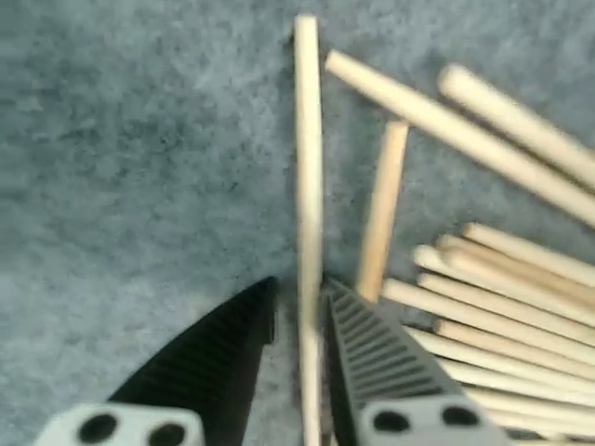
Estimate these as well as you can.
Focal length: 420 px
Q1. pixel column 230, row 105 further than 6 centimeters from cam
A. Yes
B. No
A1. A

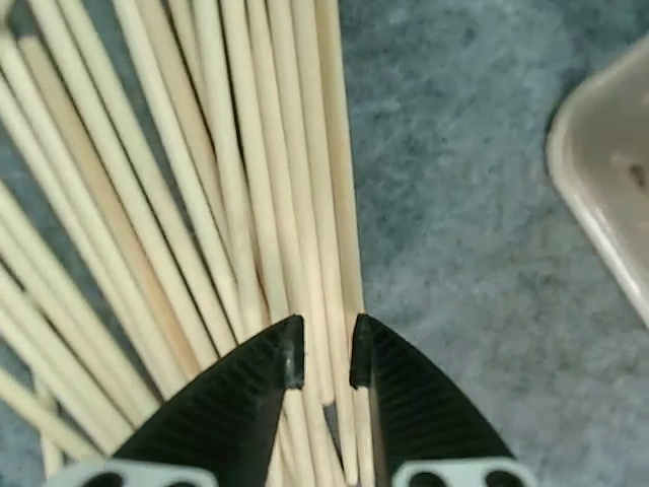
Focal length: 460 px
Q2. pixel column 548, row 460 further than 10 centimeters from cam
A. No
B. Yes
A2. B

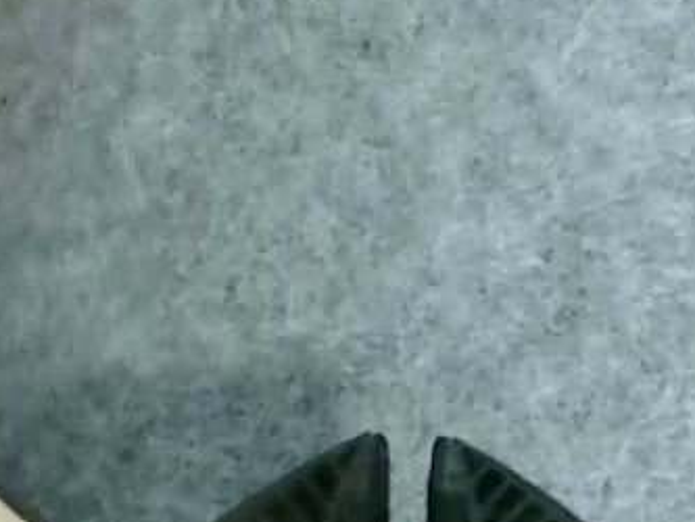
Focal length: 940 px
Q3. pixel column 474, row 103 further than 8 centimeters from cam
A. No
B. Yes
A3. B

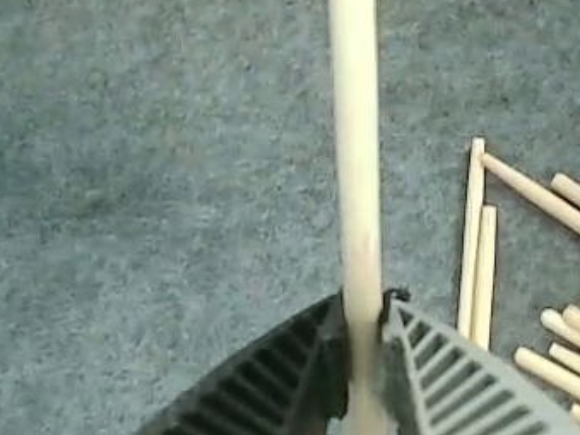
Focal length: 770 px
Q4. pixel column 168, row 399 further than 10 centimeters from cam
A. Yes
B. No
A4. A

